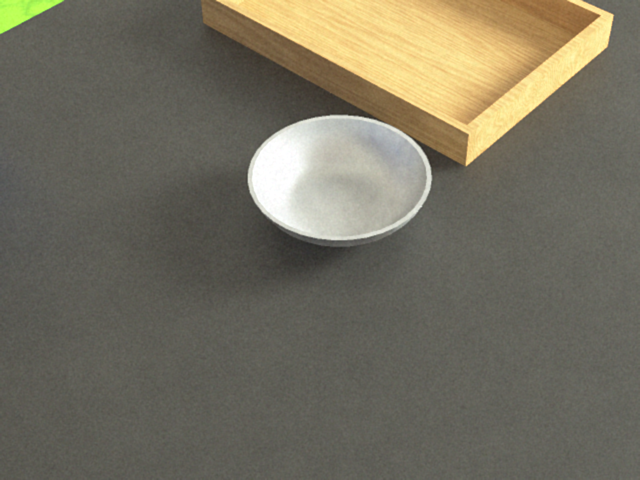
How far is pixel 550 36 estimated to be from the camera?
915 millimetres

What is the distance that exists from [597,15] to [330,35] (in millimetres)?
202

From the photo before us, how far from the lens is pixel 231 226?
2.559 feet

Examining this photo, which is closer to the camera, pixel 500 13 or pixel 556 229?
pixel 556 229

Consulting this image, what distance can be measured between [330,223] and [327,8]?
242 mm

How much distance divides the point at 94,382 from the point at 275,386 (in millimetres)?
105

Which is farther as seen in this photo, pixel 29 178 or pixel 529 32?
pixel 529 32

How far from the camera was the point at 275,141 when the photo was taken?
796 mm

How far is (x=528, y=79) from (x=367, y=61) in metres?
0.13

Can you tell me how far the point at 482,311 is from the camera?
0.73m

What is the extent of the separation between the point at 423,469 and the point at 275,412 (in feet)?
0.30

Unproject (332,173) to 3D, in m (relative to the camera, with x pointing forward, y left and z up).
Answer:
(0.809, -0.008, 0.045)

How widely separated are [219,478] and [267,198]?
205 millimetres

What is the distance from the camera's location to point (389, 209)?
0.78 m

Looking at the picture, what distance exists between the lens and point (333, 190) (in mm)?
797

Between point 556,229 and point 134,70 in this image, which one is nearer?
point 556,229

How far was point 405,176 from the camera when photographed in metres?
0.79

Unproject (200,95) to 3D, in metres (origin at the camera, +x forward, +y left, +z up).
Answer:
(0.875, 0.088, 0.106)

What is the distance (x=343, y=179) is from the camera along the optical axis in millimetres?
804

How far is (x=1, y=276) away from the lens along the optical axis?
751mm

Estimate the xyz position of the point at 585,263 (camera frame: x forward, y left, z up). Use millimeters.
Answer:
(753, -168, -15)
